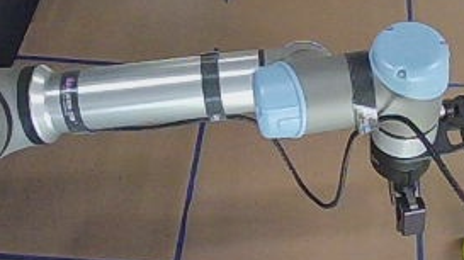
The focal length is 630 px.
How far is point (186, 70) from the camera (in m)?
0.729
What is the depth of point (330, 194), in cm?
109.6
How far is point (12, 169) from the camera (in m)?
1.121
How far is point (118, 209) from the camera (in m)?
1.080
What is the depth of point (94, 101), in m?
0.724
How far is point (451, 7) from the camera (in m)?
1.353
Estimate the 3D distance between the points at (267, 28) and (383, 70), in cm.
74.7
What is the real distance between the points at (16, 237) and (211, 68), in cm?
56.1
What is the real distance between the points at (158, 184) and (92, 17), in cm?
43.4
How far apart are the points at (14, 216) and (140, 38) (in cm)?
42.6
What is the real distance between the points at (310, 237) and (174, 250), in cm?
22.7
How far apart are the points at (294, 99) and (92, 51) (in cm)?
79.6
